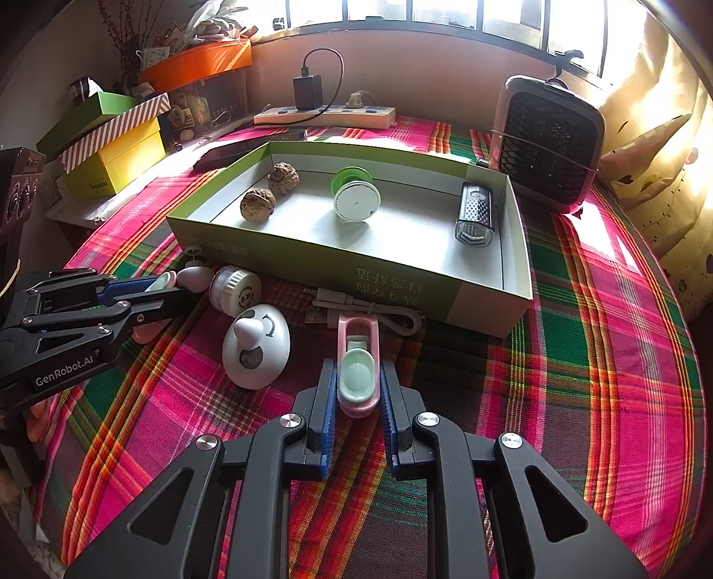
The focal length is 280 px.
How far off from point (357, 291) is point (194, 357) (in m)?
0.100

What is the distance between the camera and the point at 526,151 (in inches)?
7.80

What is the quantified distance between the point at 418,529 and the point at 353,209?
0.646ft

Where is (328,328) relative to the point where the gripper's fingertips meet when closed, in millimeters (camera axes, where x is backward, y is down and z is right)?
(-16, -21, -15)

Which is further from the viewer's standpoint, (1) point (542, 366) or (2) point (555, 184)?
(2) point (555, 184)

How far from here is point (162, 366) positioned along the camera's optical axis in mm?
129

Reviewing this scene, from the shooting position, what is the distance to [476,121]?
42.9 centimetres

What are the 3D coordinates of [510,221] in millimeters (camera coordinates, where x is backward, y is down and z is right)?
(-169, -56, 112)

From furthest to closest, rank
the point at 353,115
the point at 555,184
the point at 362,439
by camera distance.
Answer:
the point at 353,115
the point at 555,184
the point at 362,439

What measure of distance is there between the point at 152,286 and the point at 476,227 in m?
0.217

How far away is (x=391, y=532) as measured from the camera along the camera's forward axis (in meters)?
0.081

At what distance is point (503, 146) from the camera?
21.2 cm

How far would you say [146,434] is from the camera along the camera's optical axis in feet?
0.335

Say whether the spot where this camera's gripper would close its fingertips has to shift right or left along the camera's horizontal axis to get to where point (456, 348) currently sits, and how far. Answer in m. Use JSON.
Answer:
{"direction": "right", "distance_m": 0.052}

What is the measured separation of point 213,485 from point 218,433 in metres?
0.065

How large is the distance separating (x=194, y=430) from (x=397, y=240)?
6.79 inches

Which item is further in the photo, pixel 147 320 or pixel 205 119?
pixel 205 119

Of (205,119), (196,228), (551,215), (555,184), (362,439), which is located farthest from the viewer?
(205,119)

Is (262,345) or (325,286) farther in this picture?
(325,286)

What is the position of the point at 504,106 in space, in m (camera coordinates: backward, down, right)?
(-0.187, -0.187, 0.145)

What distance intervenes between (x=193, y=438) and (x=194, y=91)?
2.056 feet

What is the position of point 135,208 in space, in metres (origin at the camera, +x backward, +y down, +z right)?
(-0.262, -0.120, -0.290)

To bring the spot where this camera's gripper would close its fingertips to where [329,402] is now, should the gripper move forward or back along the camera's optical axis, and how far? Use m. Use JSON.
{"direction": "back", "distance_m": 0.039}

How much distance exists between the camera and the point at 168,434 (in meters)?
0.105

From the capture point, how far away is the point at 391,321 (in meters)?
0.140

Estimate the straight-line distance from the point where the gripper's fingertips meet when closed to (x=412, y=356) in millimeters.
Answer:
29

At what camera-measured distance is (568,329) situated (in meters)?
0.138
